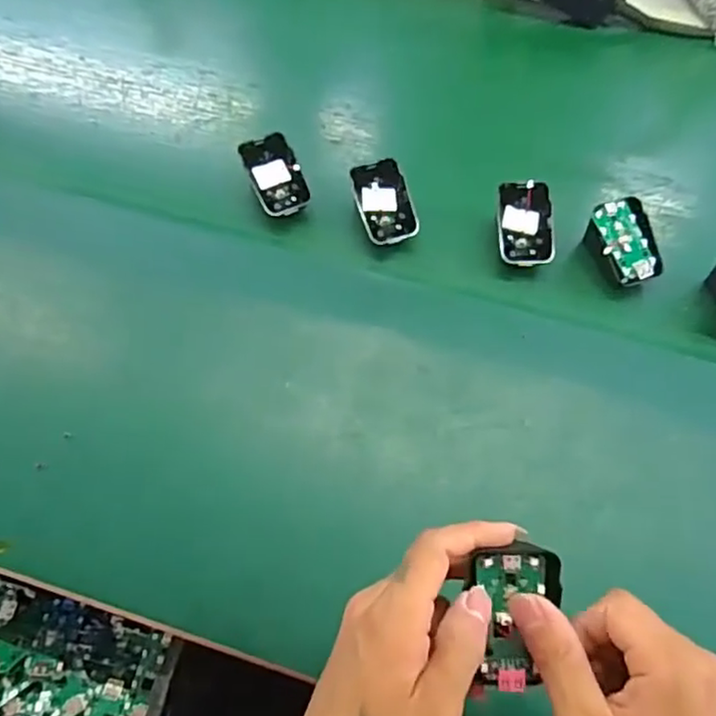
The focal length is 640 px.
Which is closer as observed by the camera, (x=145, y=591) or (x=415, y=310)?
(x=145, y=591)

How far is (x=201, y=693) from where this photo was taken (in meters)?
0.52

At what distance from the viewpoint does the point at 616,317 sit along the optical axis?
1.695ft

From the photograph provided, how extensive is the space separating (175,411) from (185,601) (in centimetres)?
13.6

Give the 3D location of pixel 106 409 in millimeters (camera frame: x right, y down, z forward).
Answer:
(-187, 40, 468)

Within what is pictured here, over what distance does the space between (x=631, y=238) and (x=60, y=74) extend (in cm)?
55.5

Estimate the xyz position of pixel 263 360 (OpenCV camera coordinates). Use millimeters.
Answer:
(-74, 4, 491)

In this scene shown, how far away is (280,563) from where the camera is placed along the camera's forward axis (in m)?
0.42

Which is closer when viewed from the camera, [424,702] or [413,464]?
[424,702]

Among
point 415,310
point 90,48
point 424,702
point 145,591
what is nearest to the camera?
point 424,702

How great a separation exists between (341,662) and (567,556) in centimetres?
21.1

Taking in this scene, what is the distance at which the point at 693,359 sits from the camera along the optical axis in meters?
0.50

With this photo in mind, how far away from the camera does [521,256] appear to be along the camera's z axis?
0.52 metres

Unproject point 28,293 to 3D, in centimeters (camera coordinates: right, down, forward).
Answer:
(-26.3, -4.9, 50.7)

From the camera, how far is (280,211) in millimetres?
543

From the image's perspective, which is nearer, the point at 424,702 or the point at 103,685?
the point at 424,702

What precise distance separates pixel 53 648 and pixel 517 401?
399 millimetres

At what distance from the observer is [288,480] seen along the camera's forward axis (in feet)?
1.46

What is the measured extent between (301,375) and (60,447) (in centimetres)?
17.9

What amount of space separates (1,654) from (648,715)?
454 mm

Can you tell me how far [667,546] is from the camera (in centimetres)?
43.1

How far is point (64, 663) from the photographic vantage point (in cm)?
47.5

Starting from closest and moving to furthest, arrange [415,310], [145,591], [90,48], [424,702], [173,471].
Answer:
[424,702], [145,591], [173,471], [415,310], [90,48]
